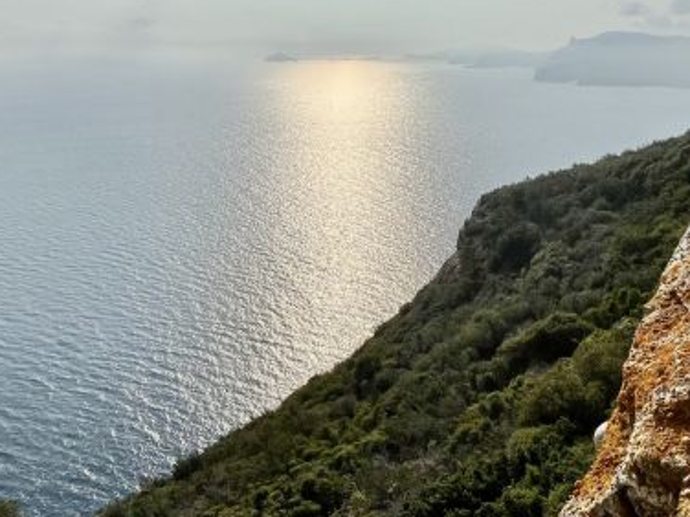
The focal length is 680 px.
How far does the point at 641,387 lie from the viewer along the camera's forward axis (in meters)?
6.19

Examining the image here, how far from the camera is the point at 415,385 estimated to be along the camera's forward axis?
35913 mm

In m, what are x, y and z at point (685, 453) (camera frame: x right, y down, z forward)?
(2.63, 1.50, 5.07)

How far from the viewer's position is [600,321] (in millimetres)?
27655

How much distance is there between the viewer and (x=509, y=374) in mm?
30132

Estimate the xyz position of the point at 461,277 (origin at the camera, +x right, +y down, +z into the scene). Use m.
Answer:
(9.18, 1.45, 51.57)

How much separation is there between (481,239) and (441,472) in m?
32.3

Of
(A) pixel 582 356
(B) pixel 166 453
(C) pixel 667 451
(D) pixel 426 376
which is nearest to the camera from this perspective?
(C) pixel 667 451

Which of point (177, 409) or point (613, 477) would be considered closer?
point (613, 477)

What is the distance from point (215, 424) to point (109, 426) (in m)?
9.66

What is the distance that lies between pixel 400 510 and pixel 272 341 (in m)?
58.8

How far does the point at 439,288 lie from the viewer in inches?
2091

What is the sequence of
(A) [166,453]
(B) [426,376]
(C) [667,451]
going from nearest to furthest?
(C) [667,451]
(B) [426,376]
(A) [166,453]

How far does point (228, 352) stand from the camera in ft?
247

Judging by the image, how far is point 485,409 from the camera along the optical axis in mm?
26025

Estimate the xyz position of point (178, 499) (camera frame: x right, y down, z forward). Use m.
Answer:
(-8.96, 13.36, 39.55)

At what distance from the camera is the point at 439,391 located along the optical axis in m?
33.5

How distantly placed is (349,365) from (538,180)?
23.2 metres

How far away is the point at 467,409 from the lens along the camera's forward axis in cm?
2792

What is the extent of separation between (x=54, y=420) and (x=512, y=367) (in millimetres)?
50672

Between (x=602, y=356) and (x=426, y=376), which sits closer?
(x=602, y=356)

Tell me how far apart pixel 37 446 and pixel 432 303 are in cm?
3734

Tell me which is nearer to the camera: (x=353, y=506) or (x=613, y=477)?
(x=613, y=477)
